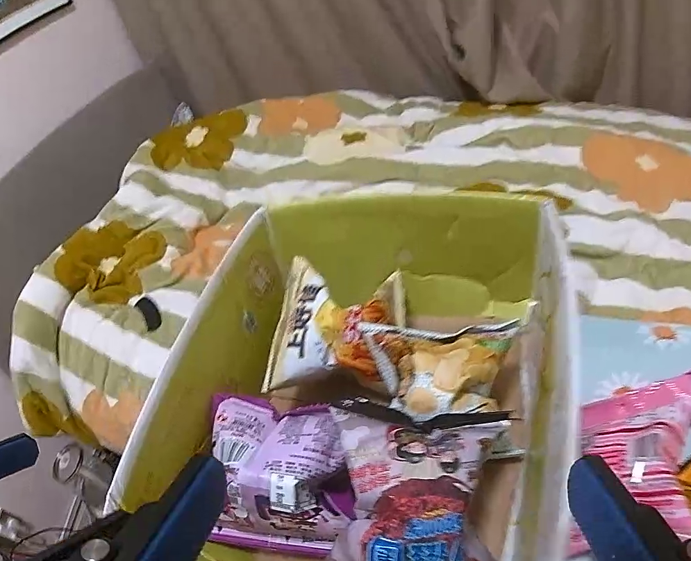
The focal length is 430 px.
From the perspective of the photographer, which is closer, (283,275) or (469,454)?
(469,454)

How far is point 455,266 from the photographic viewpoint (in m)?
0.372

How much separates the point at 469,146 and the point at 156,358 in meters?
0.810

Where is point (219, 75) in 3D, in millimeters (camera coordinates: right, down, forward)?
(-465, -746, 1368)

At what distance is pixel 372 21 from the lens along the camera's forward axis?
1.143 m

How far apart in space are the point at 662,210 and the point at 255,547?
0.840 meters

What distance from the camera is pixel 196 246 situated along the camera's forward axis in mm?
992

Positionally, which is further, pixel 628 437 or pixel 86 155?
pixel 86 155

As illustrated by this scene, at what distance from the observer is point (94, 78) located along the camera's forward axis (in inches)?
45.71

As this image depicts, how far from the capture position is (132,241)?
3.113 ft

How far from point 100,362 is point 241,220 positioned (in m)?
0.463

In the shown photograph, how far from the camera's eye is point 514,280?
35.1 centimetres

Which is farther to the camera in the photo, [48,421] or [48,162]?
[48,162]

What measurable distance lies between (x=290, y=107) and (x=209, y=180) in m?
0.337

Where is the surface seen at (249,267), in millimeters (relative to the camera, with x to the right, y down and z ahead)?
(-84, -12, 368)

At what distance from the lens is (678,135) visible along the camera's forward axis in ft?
2.581

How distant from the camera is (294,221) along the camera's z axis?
386 millimetres
